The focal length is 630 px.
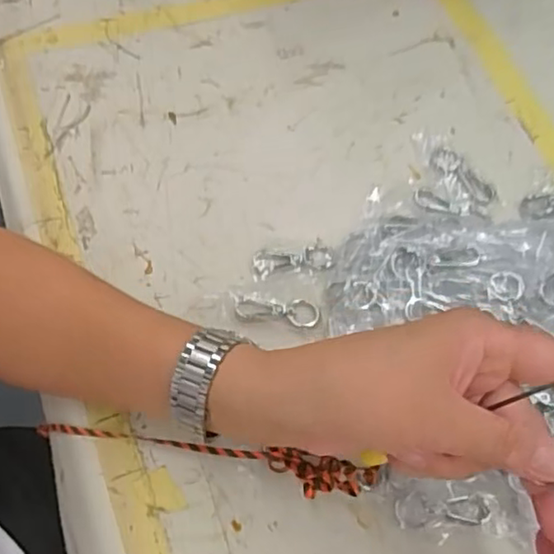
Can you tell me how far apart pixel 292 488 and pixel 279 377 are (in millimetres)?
112

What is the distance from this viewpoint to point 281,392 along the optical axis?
0.975 ft

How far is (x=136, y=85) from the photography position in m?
0.529

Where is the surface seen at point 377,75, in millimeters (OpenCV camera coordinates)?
(79, -160, 557)

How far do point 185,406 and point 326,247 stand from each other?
188mm

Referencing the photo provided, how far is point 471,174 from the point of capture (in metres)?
0.505

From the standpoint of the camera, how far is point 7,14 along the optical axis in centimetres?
55.5

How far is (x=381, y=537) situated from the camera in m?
0.362

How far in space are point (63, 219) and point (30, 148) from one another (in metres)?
0.066

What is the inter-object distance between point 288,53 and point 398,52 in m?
0.093

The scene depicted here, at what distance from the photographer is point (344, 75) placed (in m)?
0.555

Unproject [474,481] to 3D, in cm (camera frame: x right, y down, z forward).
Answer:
(11.9, 12.6, 37.9)

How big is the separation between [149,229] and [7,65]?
7.90 inches

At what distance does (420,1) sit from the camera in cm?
60.8

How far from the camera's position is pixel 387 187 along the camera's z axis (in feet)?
1.629

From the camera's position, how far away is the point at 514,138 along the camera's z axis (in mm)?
534

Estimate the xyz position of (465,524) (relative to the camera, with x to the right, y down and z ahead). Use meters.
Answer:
(0.112, 0.150, 0.370)
